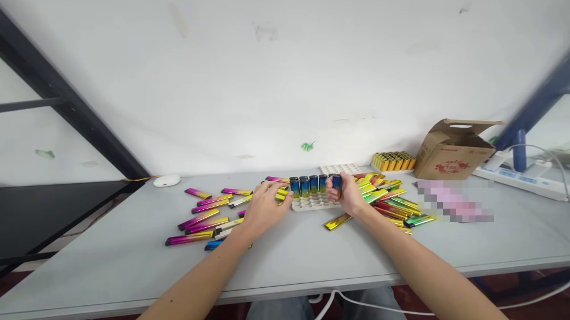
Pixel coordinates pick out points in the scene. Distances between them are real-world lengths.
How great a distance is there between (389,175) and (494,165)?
0.309 m

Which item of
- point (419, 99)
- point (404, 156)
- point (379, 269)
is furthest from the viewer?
point (404, 156)

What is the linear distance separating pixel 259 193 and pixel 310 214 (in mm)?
131

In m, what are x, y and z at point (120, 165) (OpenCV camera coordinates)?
(-0.446, 0.022, 0.576)

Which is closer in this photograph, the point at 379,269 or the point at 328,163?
the point at 379,269

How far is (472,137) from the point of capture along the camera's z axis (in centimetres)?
42.3

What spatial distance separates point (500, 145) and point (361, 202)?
0.645 metres

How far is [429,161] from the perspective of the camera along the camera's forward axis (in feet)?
1.448

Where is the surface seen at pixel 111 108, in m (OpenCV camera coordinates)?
(-0.455, -0.179, 0.575)

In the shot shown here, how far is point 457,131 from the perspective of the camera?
1.385 feet

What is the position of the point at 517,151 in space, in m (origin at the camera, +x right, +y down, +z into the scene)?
(0.700, -0.039, 0.450)

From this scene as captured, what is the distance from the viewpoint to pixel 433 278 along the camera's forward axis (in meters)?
0.195

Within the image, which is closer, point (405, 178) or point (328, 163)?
point (405, 178)

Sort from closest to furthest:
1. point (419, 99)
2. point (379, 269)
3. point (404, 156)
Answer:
point (379, 269) < point (419, 99) < point (404, 156)

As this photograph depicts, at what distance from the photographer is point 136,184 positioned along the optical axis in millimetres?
607

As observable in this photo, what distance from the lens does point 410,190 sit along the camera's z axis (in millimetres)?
432

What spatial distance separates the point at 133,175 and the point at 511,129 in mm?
1156

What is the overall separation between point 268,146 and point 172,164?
0.983 ft

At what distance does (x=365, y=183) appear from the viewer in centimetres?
45.4

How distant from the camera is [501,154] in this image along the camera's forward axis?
16.75 inches

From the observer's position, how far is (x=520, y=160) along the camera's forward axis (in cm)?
44.9

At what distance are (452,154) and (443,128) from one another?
94mm

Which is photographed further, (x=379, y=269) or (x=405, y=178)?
(x=405, y=178)
